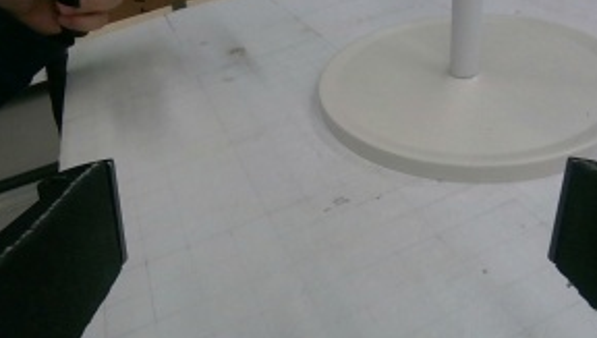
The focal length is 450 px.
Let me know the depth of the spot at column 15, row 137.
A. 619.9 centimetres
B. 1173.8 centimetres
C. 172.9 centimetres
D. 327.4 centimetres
C
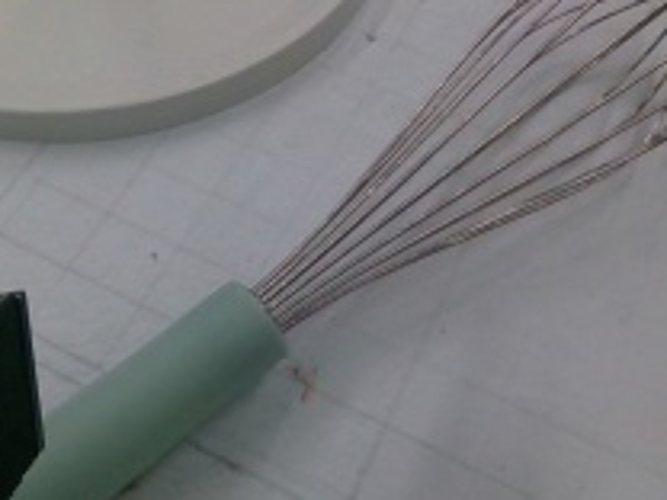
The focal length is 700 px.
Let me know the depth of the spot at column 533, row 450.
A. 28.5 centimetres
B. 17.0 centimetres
B
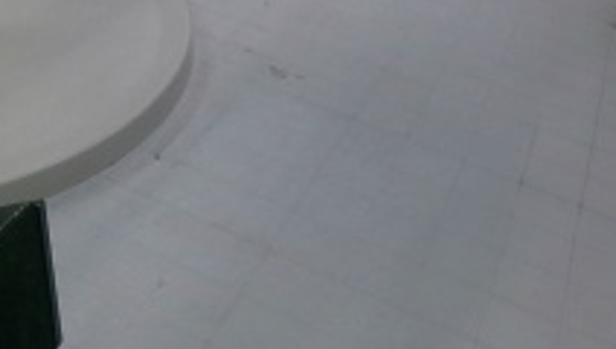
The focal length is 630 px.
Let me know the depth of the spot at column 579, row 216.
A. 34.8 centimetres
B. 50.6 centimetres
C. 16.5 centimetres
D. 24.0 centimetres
D
